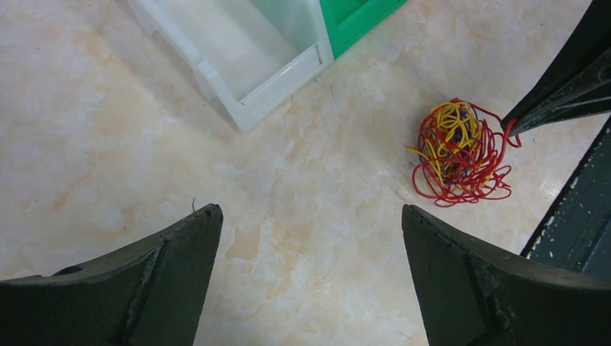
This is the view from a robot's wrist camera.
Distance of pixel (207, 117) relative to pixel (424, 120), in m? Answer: 0.224 m
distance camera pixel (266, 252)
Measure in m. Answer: 0.306 m
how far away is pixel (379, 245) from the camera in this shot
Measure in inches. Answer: 12.9 in
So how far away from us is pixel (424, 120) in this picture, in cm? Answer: 32.7 cm
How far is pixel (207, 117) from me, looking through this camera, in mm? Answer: 313 mm
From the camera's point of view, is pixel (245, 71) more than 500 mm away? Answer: no
